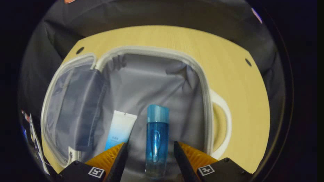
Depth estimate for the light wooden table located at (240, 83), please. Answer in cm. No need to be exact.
33 cm from the camera.
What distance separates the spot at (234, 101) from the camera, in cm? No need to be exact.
The spot at (234, 101) sits about 29 cm away.
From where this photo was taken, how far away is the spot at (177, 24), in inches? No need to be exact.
19 in, roughly.
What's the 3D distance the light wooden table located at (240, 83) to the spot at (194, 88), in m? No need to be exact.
Estimated: 0.23 m.
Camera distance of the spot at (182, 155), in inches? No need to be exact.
4 in.
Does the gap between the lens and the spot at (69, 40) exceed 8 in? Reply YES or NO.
YES
